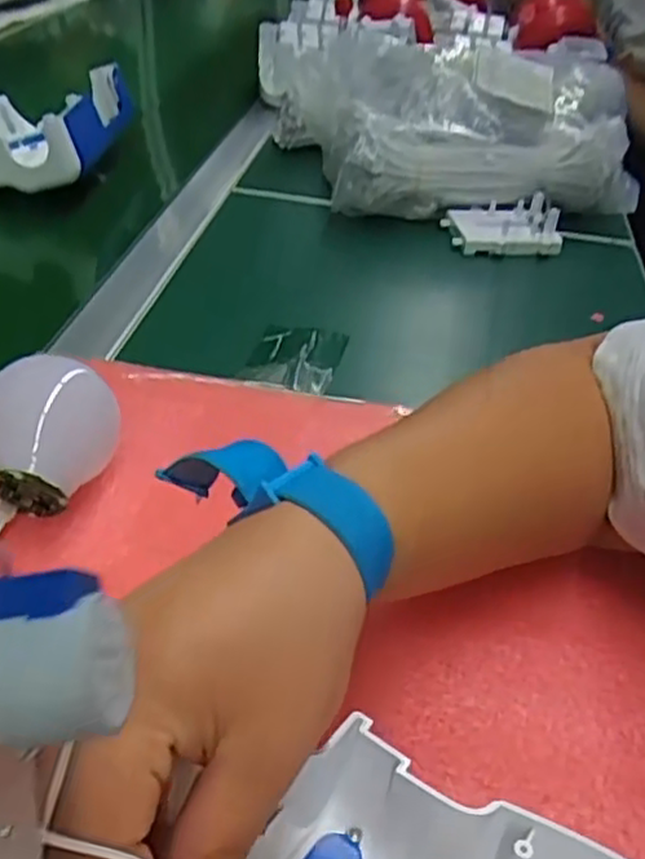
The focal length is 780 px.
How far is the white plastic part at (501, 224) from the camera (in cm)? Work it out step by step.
Edge pixels: (440, 225), (559, 211)
Real size: about 9.9 cm
Size in the image = sqrt((559 - 440)^2 + (225 - 211)^2) = 120 px
Depth = focal length * real size / size in the image = 780 * 9.9 / 120 = 64.3 cm
